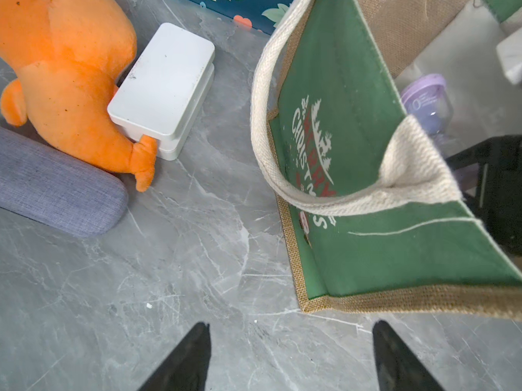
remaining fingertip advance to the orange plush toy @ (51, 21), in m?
0.210 m

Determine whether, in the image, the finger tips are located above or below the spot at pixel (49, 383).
Above

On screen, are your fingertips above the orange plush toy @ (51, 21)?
No

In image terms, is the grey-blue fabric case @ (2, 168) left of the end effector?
Yes

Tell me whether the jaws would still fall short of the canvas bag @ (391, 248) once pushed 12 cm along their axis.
No

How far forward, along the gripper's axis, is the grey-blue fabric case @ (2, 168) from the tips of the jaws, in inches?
5.7 in

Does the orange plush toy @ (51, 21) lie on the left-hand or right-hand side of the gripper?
Left

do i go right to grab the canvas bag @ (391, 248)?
Yes

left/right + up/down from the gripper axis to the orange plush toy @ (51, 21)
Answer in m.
0.223 m to the left, then 0.110 m up

